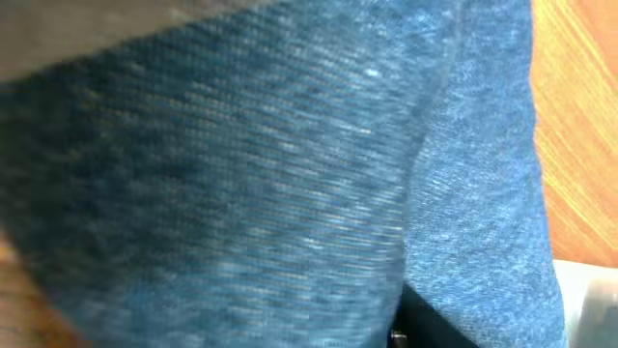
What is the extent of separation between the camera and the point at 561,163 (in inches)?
10.44

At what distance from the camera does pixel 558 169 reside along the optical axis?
10.36 inches

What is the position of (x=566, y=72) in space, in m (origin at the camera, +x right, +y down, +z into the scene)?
(0.216, -0.086, 0.262)

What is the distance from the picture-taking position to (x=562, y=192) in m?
0.270

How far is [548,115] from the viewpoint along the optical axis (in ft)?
0.811

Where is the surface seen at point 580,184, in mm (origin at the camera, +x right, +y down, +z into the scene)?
(256, 9, 293)

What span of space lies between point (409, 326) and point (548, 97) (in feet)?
0.852

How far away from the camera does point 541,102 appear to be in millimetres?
239

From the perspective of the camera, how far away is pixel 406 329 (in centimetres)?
7.3

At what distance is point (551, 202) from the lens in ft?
0.850

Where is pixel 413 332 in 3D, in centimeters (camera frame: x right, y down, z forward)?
(2.3, 3.5, 6.9)

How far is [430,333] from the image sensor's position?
0.201ft

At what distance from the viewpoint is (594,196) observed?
0.315 m
